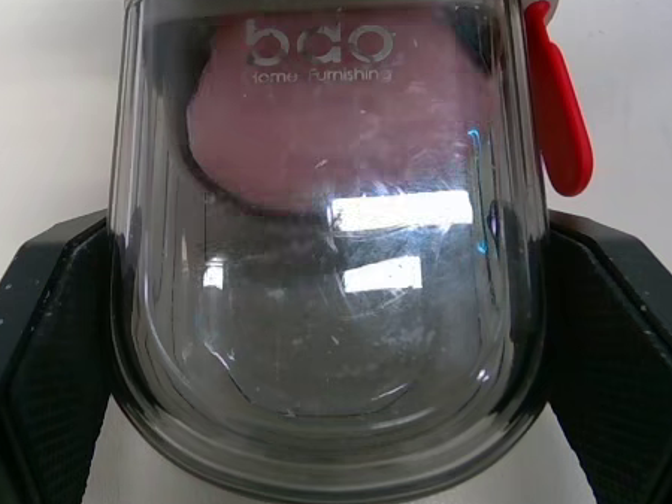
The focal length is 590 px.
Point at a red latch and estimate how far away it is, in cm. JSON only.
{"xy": [559, 126], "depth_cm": 9.5}
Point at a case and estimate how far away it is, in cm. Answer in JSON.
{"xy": [333, 282], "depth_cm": 8.0}
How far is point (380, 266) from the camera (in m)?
0.079
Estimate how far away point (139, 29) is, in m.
0.095
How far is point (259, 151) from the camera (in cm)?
8.5
